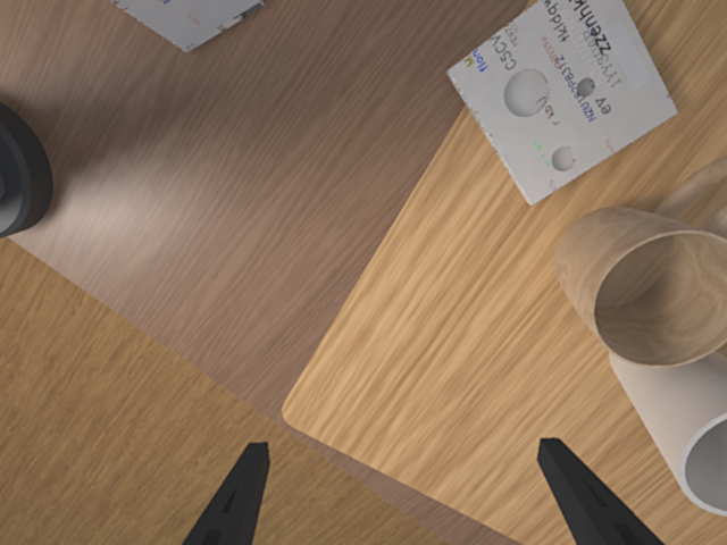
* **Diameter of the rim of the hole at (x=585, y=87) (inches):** 0.4
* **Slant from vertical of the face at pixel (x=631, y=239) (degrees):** 1
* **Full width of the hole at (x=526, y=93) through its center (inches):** 0.9
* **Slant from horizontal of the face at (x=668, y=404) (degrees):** 84
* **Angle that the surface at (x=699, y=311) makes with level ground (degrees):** 88
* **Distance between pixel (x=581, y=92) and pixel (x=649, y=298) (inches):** 5.0
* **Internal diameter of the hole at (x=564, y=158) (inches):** 0.5
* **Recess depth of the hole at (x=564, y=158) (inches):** 0.2
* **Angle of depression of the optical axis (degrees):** 69
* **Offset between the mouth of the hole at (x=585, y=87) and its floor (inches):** 0.2
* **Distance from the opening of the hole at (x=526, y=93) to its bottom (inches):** 0.2
